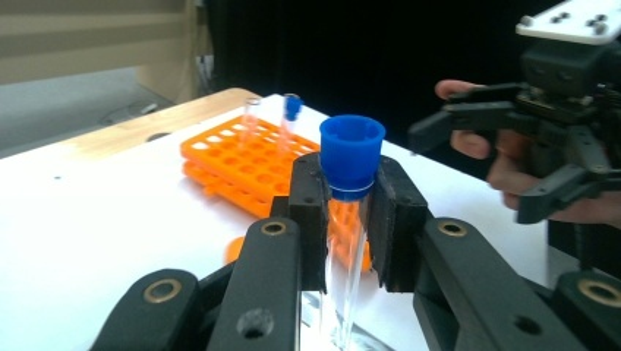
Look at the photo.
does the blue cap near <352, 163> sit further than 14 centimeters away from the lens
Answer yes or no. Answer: No
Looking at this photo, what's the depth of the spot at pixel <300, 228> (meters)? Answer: 0.080 meters
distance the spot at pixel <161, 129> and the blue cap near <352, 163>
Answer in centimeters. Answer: 47.8 centimeters
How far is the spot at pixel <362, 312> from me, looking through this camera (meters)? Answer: 0.278 meters
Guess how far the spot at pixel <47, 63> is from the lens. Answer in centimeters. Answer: 125.5 centimeters
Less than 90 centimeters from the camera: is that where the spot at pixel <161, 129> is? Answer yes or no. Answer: Yes
